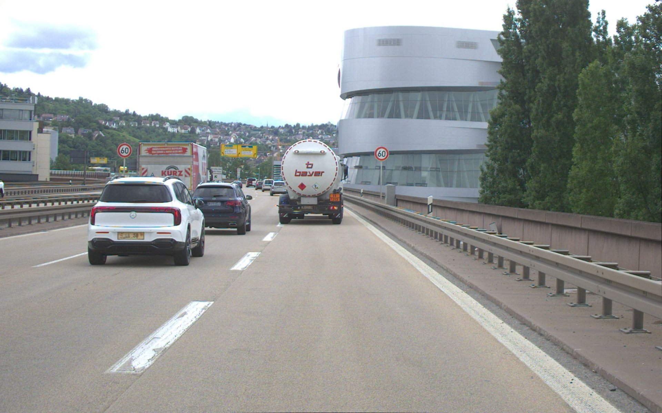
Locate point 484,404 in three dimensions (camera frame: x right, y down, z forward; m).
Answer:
(1.11, 1.43, 8.38)

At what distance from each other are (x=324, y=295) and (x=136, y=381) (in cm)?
763

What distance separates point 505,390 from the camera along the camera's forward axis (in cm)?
897

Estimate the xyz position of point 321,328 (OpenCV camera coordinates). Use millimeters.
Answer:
(-82, 1359, 12795)

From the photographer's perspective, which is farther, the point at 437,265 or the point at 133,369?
the point at 437,265

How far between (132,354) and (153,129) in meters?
45.0

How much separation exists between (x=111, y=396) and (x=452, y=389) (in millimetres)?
2538

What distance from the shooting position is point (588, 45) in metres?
69.8

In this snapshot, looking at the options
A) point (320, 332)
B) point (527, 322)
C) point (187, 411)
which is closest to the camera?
point (187, 411)

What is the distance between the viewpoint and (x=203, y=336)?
12.0 meters

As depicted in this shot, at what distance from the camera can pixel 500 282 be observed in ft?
60.6

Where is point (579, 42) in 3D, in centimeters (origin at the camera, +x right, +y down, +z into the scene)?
(1476, -938, 6956)

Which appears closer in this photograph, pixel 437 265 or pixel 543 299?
pixel 543 299

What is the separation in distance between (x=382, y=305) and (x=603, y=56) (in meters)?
57.0

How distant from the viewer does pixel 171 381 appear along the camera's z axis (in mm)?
9168

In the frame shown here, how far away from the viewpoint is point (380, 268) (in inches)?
878

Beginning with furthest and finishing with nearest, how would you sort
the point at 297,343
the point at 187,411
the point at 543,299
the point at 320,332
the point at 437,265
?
the point at 437,265 > the point at 543,299 > the point at 320,332 > the point at 297,343 > the point at 187,411

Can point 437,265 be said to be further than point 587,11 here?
No

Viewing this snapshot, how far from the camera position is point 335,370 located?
9.84 meters

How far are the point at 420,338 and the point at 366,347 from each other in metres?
0.97

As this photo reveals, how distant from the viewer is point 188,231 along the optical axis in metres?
21.0

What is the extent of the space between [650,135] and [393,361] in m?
44.7

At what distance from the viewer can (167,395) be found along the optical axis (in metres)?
8.63
